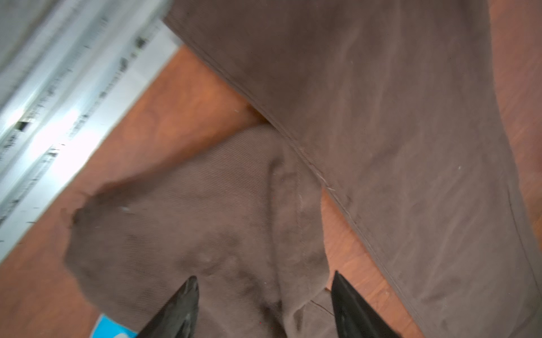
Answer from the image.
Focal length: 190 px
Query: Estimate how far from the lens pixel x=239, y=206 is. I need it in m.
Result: 0.178m
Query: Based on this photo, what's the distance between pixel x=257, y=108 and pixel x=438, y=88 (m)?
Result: 0.198m
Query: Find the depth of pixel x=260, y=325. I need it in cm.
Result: 22.0cm
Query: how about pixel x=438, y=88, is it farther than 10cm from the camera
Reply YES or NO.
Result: YES
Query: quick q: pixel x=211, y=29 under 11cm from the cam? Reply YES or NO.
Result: NO
